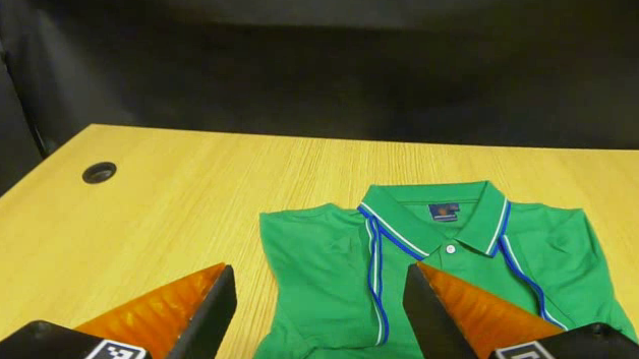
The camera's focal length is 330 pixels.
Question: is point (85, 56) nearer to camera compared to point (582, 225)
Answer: no

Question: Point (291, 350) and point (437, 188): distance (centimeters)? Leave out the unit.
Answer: 25.4

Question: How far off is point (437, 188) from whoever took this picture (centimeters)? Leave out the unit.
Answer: 36.0

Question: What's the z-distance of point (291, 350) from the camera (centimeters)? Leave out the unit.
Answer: 20.2

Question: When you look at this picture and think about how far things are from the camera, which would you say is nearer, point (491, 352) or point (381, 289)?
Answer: point (491, 352)

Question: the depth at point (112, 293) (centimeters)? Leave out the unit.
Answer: 23.9

